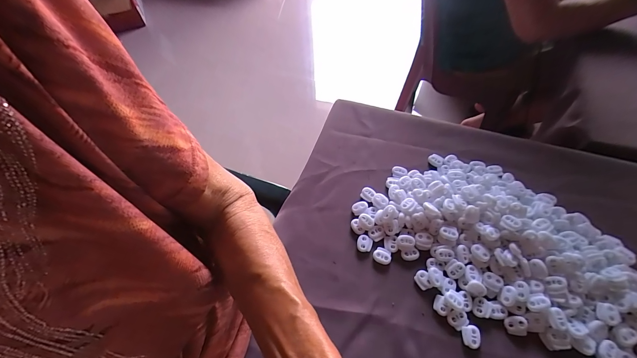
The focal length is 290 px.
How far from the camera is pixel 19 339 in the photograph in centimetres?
15.3

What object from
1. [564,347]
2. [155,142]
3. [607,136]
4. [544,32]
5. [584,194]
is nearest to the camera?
[155,142]

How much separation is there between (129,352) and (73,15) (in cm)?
23.0

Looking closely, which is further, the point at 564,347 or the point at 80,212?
the point at 564,347

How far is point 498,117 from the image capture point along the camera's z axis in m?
0.927

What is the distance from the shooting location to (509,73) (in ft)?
2.428

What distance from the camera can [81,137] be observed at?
0.145 meters

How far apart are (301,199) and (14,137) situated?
32.3 cm

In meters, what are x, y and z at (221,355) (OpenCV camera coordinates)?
(-0.101, 0.184, 0.305)

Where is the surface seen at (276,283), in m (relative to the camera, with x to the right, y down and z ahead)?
(-0.032, 0.081, 0.227)

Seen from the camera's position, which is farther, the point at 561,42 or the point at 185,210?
the point at 561,42

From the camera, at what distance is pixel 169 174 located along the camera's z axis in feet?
0.671

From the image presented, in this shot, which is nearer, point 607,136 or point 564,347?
point 564,347

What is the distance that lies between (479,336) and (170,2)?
2.882 m

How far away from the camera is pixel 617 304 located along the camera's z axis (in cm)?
31.2

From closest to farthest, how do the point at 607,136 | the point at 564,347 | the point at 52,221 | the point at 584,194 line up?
1. the point at 52,221
2. the point at 564,347
3. the point at 584,194
4. the point at 607,136

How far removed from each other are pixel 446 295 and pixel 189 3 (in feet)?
8.994

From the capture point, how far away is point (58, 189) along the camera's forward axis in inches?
5.51

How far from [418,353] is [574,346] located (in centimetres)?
15.7

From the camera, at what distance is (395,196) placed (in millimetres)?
399

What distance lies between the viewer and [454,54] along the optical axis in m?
0.746

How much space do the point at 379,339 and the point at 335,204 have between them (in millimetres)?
174

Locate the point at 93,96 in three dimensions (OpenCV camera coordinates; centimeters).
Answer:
(-11.2, -4.1, 14.7)
